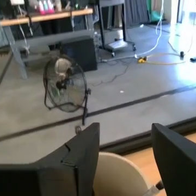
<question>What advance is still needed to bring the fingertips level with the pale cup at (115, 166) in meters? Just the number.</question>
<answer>0.025</answer>
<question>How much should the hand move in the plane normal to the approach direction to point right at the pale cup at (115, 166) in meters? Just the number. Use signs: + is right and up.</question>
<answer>[-0.004, -0.050]</answer>
